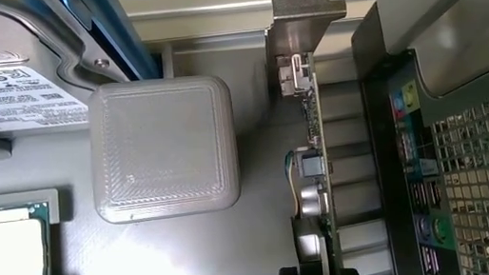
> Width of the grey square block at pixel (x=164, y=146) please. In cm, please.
Approx. 2.9 centimeters
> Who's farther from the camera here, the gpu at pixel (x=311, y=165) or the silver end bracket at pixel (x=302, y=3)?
The gpu
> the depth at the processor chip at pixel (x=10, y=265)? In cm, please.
Approx. 17.9 centimeters
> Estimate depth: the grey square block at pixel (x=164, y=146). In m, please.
Approx. 0.076 meters
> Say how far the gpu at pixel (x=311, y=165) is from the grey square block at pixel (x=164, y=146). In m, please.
Approx. 0.066 meters
